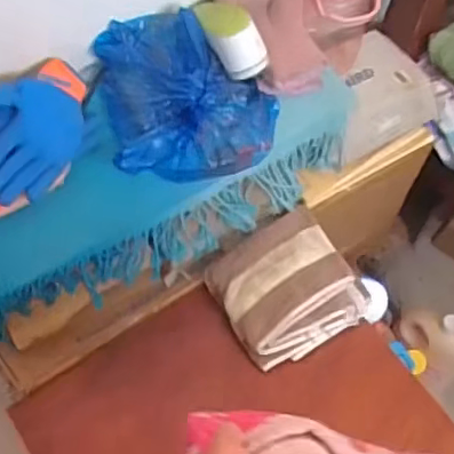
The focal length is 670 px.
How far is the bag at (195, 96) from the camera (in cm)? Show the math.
Edges: (101, 96), (276, 98)
True span ≈ 21.6 cm
Span in pixels = √((276 − 101)² + (98 − 96)²) = 175 px
Distance = focal length × true span ÷ span in pixels = 670 × 21.6 ÷ 175 = 82.7 cm
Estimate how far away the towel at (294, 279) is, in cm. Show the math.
Edges: (230, 327), (344, 258)
True span ≈ 18.7 cm
Span in pixels = √((344 − 230)² + (327 − 258)²) = 133 px
Distance = focal length × true span ÷ span in pixels = 670 × 18.7 ÷ 133 = 94.2 cm
